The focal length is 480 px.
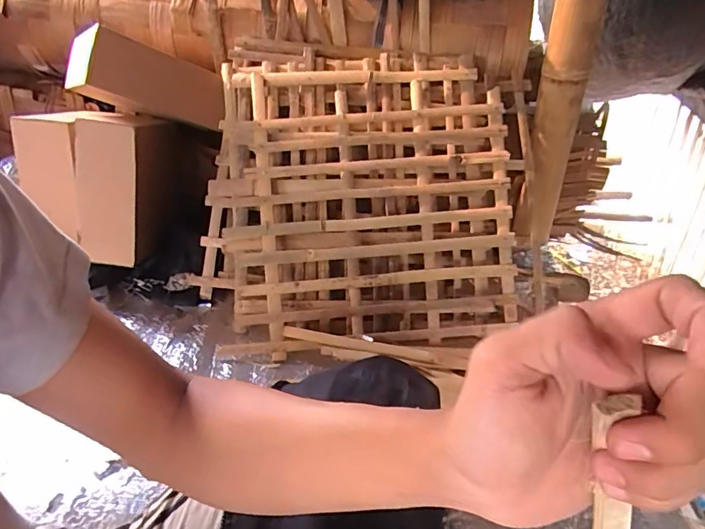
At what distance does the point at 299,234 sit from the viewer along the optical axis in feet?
2.836

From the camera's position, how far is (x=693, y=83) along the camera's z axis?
162.2cm

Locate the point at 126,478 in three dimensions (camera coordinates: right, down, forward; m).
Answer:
(-0.295, 0.279, 0.622)

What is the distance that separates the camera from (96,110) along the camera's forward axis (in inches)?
41.59

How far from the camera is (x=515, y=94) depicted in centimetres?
91.9

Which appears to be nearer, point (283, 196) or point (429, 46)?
point (283, 196)

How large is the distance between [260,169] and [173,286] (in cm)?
29.5

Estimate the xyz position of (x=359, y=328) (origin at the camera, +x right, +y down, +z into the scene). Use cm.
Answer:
(1.2, 11.5, 86.3)

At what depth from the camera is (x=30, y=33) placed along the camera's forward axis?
1.014 m

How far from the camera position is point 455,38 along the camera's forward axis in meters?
0.932

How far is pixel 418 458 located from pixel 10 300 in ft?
0.756

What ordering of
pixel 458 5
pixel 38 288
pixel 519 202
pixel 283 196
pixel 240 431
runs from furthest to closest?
pixel 519 202, pixel 458 5, pixel 283 196, pixel 240 431, pixel 38 288

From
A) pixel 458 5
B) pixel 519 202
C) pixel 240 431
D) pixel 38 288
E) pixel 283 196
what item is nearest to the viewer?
pixel 38 288

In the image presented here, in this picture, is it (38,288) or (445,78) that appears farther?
(445,78)

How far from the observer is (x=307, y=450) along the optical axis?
28.5cm

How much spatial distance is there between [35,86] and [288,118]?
2.150 feet

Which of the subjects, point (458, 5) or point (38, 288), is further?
point (458, 5)

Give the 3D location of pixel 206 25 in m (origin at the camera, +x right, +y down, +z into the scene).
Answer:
(-0.288, -0.472, 0.947)

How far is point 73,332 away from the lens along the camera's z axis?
0.937 ft

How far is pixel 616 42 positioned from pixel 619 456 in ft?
5.809

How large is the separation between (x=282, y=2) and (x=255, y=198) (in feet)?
1.369

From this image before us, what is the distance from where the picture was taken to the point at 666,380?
181 mm

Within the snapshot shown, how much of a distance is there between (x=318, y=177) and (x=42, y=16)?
69.5 centimetres
